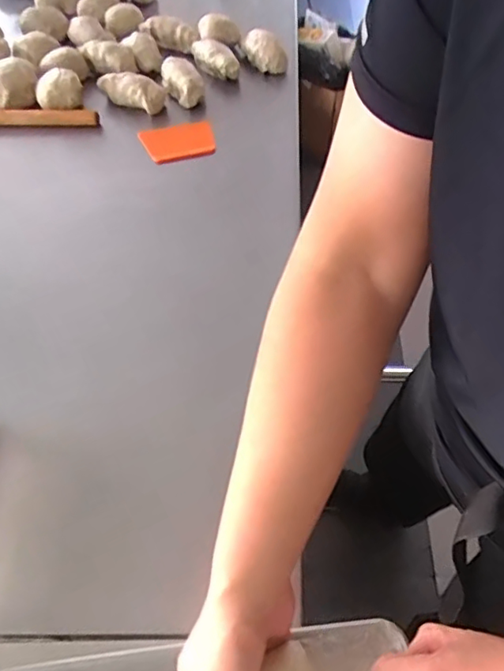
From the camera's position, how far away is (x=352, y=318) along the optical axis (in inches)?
14.29

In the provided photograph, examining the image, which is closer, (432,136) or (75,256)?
(432,136)

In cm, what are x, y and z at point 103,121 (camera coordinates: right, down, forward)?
(-27.8, -40.5, 106.4)

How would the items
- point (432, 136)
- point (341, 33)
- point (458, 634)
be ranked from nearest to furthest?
1. point (432, 136)
2. point (458, 634)
3. point (341, 33)

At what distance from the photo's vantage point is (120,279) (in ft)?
2.92

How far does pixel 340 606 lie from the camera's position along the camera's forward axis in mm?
1346

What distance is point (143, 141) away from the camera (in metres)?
1.01

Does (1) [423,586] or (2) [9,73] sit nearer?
(2) [9,73]

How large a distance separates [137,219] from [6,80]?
15.84 inches

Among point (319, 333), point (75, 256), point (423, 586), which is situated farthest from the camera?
point (423, 586)

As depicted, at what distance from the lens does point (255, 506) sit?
389 millimetres

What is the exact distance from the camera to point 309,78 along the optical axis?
2072 mm

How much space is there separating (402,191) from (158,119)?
2.875ft

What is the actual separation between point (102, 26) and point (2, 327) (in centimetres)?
79.3

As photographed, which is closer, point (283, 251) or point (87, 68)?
point (283, 251)

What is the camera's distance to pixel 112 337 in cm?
84.4

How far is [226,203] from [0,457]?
53.3cm

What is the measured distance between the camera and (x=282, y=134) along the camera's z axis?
1010 mm

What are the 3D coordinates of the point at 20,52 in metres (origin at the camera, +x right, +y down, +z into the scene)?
(-0.460, -0.566, 1.130)

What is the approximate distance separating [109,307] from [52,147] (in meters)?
0.35

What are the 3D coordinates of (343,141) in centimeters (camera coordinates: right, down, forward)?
(5.4, -11.4, 32.1)

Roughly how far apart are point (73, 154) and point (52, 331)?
356 millimetres

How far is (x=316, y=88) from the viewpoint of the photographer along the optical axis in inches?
82.09
